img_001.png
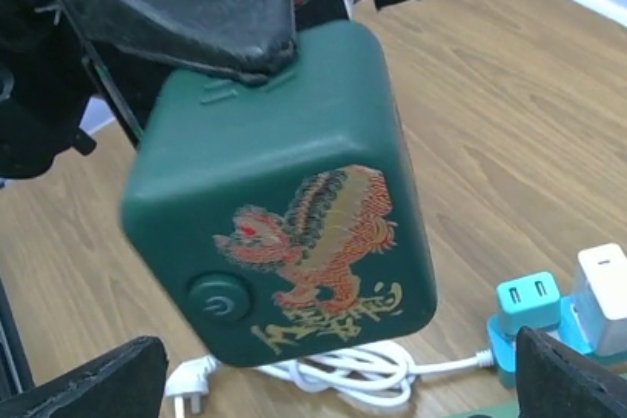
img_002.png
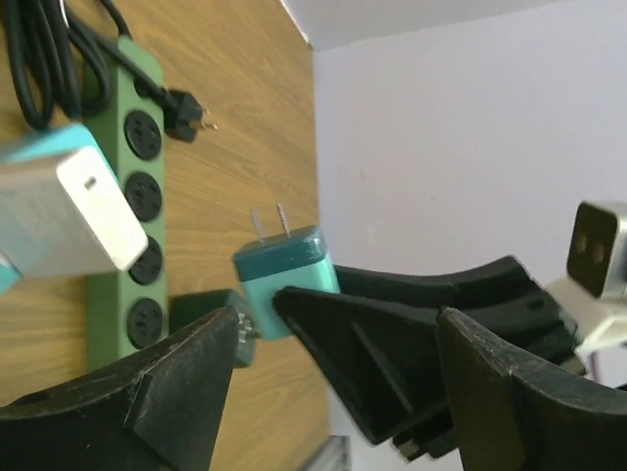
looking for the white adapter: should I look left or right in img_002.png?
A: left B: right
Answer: A: left
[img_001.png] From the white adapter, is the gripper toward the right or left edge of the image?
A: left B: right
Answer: A: left
